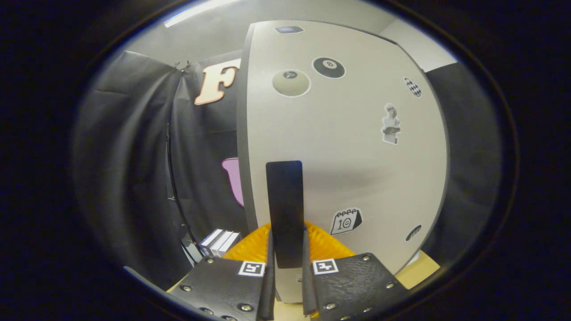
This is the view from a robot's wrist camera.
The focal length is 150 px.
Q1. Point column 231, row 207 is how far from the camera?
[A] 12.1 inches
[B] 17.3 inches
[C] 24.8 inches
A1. [C] 24.8 inches

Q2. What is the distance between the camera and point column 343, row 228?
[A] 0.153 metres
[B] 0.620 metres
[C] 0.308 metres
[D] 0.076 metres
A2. [A] 0.153 metres

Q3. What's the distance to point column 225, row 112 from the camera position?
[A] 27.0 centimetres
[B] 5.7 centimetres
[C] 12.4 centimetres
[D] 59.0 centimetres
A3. [D] 59.0 centimetres

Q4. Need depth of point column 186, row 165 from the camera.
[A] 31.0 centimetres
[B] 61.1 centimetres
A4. [B] 61.1 centimetres

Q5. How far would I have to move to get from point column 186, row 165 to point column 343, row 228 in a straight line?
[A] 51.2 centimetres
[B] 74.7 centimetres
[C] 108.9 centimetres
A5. [B] 74.7 centimetres

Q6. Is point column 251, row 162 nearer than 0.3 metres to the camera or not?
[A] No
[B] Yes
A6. [B] Yes

